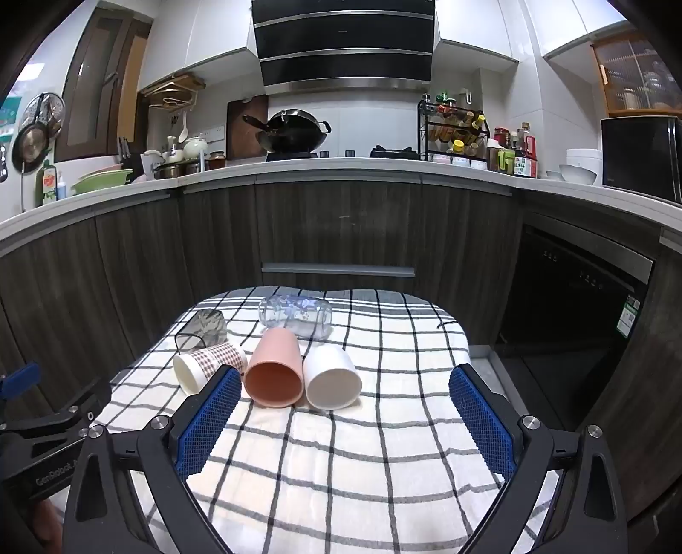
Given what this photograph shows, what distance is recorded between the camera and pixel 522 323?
78.4 centimetres

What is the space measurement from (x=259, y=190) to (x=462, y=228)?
2.439 feet

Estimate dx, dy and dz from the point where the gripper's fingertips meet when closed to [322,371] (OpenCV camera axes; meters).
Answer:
(-0.024, 0.049, 0.153)

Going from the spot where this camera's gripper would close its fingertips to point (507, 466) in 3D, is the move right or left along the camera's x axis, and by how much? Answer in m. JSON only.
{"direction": "right", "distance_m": 0.048}

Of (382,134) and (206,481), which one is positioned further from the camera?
(382,134)

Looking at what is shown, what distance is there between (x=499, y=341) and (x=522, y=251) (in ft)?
1.30

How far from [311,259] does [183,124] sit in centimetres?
126.6

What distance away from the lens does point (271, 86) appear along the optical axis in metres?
1.04

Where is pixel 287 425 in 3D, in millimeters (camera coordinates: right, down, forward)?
(-67, 155, 279)

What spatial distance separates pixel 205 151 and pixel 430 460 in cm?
163.4

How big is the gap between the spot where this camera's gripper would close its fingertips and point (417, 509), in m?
0.18

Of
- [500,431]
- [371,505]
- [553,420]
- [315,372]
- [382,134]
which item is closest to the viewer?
[500,431]

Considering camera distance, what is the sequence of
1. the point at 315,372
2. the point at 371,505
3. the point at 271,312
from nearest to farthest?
the point at 371,505 → the point at 315,372 → the point at 271,312

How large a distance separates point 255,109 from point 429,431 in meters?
1.65

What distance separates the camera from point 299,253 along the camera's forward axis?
957 mm

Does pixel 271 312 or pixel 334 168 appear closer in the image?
pixel 271 312

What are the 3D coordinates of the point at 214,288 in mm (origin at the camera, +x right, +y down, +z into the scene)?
(-566, -26, 1052)

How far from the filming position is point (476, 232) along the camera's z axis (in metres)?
0.85

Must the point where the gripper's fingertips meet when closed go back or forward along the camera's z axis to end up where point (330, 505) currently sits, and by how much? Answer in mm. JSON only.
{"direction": "forward", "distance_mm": 58}

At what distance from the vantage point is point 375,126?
3.935ft

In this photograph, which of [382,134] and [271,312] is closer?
[271,312]

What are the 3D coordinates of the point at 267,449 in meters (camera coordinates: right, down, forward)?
(-0.084, 0.170, 0.244)

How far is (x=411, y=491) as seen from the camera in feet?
0.65

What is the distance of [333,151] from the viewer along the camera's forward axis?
127.9cm

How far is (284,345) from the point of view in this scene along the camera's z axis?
32.8cm

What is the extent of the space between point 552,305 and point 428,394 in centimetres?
59.6

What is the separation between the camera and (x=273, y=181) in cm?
84.6
